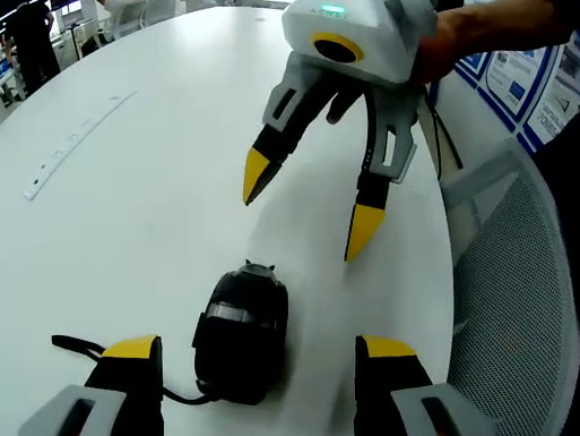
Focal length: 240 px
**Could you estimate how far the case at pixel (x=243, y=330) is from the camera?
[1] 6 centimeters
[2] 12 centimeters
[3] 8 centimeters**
2

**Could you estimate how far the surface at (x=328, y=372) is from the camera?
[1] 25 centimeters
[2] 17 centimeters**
2

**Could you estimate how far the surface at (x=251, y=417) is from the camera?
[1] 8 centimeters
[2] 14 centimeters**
2

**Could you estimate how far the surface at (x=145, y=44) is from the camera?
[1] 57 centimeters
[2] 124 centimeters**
1

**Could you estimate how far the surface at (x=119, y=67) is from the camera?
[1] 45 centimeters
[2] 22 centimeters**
1

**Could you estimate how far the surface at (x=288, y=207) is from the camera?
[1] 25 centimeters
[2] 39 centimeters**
1

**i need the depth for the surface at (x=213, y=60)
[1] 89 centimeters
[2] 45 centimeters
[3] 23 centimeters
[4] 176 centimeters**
2

